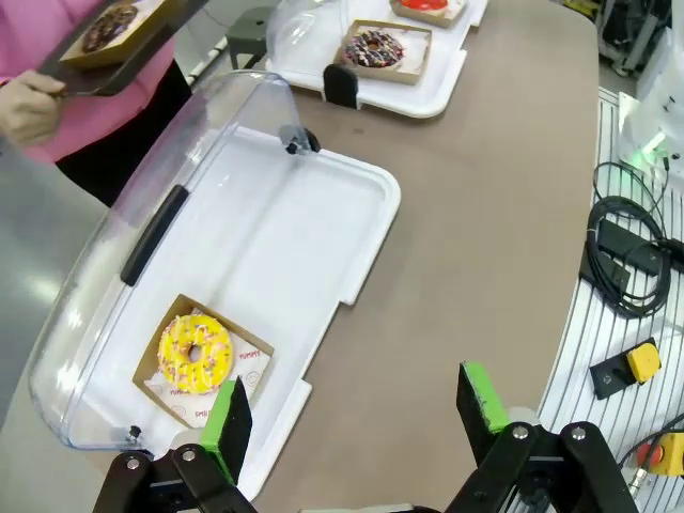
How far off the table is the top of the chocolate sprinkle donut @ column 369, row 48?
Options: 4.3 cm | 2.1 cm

4.3 cm

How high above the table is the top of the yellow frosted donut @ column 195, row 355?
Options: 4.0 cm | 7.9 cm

4.0 cm

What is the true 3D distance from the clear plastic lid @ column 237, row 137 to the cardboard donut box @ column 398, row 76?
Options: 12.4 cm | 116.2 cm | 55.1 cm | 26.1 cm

26.1 cm

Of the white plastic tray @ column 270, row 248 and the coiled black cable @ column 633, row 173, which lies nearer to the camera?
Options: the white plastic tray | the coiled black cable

the white plastic tray

